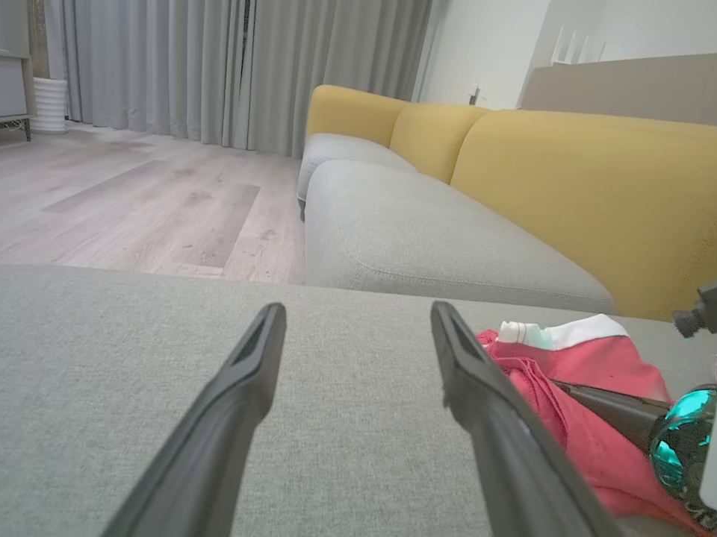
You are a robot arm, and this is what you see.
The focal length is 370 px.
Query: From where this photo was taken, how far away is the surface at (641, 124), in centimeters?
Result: about 82.7 centimeters
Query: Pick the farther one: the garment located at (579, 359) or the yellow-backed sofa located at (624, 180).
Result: the yellow-backed sofa
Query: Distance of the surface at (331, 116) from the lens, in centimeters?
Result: about 271.0 centimeters
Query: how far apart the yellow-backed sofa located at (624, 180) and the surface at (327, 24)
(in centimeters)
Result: about 322.8 centimeters
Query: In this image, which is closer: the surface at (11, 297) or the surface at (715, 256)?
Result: the surface at (11, 297)
